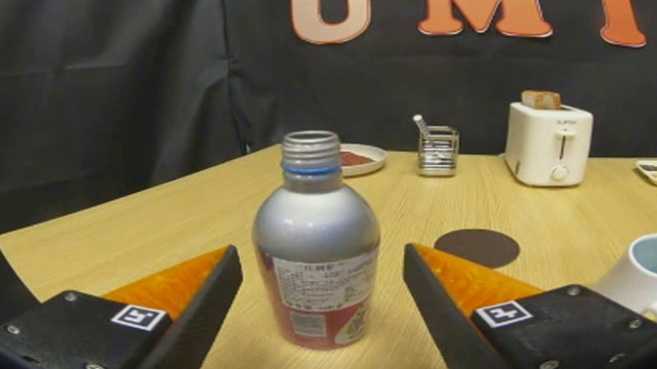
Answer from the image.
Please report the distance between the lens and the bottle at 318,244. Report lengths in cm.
15.3 centimeters.

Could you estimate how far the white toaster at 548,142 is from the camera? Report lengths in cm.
41.7 centimeters.

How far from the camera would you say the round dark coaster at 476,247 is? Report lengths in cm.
32.5 centimeters.

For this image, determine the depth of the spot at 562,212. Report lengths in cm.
36.2 centimeters.

